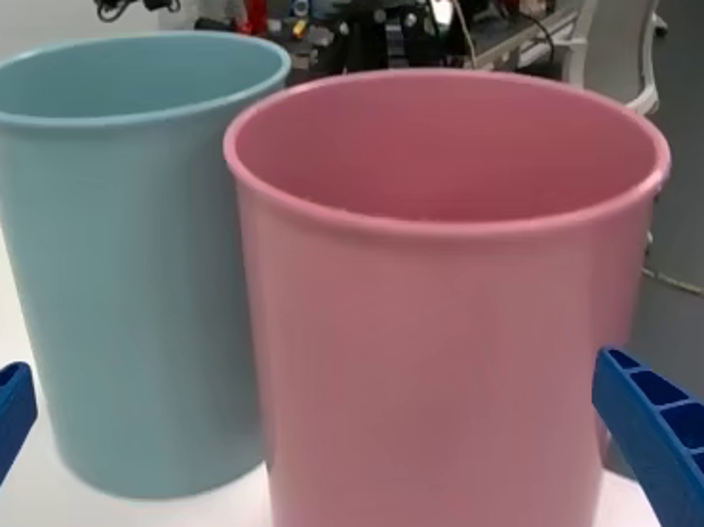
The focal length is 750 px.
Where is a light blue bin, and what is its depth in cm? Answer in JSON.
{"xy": [117, 200], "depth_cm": 33.1}
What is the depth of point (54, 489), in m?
0.415
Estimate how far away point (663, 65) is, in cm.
417.6
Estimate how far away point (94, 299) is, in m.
0.355
